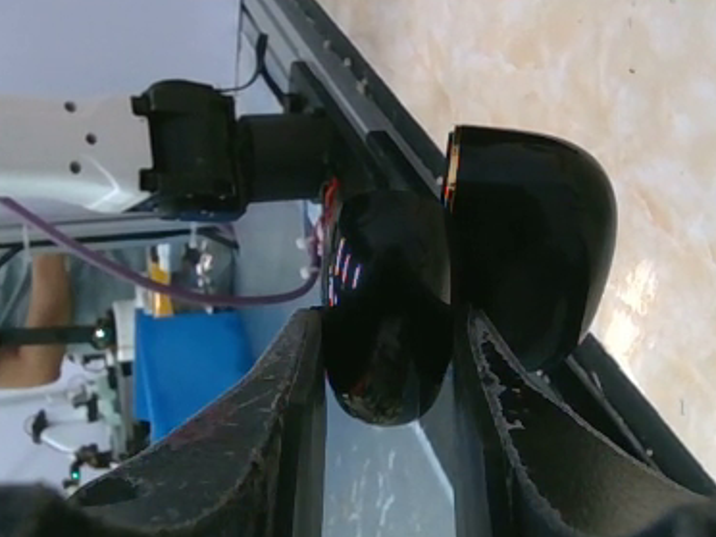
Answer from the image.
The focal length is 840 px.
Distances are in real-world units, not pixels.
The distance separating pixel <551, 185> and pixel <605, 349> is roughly 8.2 inches.
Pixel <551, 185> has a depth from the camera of 5.3 inches.
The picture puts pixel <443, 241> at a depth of 5.0 inches.
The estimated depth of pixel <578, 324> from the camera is 5.7 inches.
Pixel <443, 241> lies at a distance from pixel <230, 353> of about 32.1 inches.
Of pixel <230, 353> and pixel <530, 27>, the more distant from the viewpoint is pixel <230, 353>.
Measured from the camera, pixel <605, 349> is 12.8 inches away.
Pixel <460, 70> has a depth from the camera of 16.3 inches.
